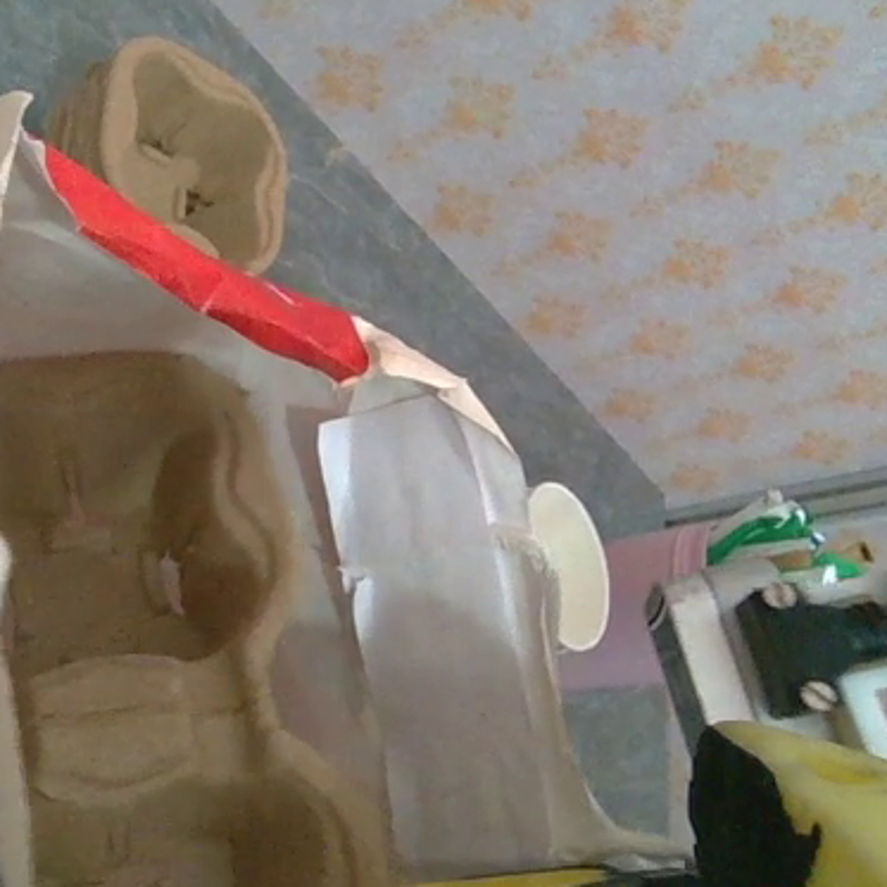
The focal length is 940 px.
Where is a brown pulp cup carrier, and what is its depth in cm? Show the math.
Position in the image: (158, 117)
Edge pixels: (86, 74), (284, 209)
Size in the image = sqrt((284 - 86)^2 + (209 - 74)^2) = 240 px
Actual size ≈ 10.9 cm
Depth = focal length * actual size / size in the image = 940 * 10.9 / 240 = 42.7 cm
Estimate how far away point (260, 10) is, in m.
0.622
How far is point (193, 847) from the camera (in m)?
0.212
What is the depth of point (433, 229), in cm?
75.5
